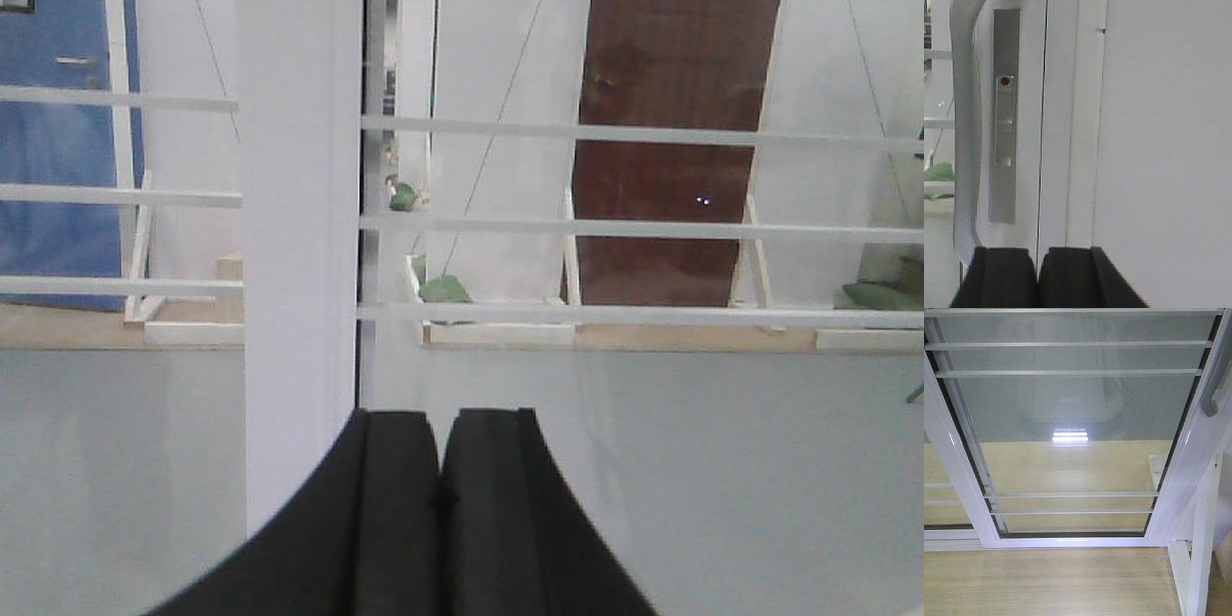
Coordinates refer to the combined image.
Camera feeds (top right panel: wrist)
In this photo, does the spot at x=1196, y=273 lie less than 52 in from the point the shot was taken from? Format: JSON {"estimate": true}
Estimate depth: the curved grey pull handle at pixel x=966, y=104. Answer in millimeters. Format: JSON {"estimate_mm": 455}
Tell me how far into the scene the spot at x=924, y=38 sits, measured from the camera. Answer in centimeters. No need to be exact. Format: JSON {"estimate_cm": 54}
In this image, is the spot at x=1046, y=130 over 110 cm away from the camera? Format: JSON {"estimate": false}
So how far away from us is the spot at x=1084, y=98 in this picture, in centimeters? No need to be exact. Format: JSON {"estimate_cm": 52}
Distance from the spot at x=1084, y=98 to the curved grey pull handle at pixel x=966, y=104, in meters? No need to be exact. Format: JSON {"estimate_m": 0.13}
